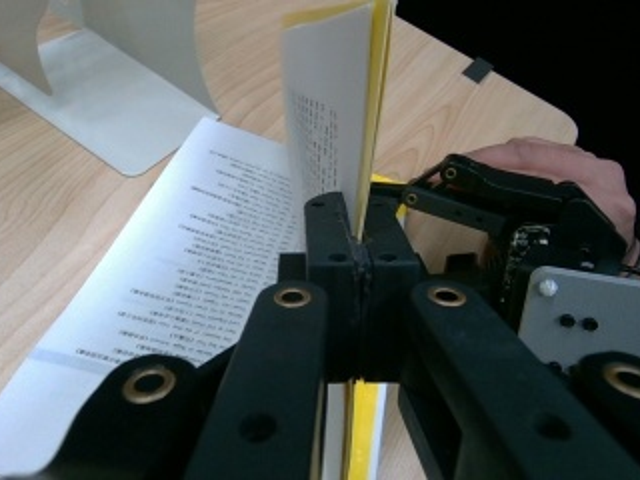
Question: I'd like to know the distance between the open text page near x=193, y=263 and point x=495, y=231.
A: 16 cm
B: 49 cm
C: 85 cm
D: 28 cm
Answer: A

Question: Of point x=275, y=421 and the open text page near x=193, y=263, which has the smaller depth?
A: point x=275, y=421
B: the open text page near x=193, y=263
Answer: A

Question: distance camera point x=425, y=199
A: 10 cm
B: 21 cm
Answer: B

